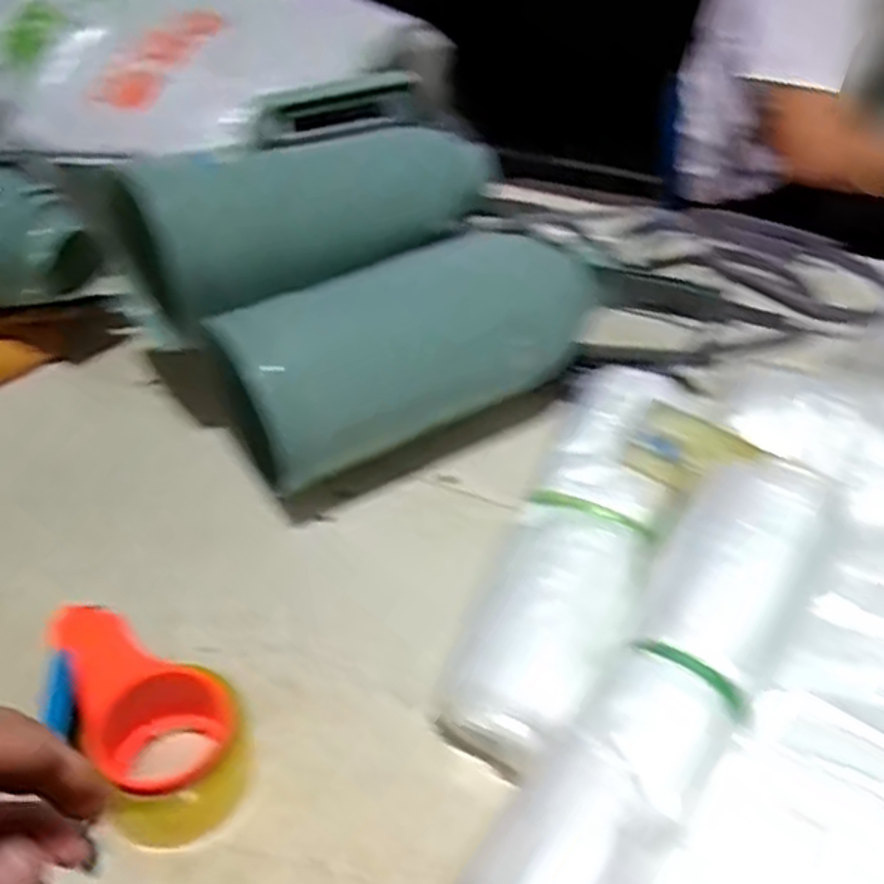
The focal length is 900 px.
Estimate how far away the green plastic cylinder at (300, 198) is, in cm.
83.4
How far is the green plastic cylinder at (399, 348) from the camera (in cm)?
78.0
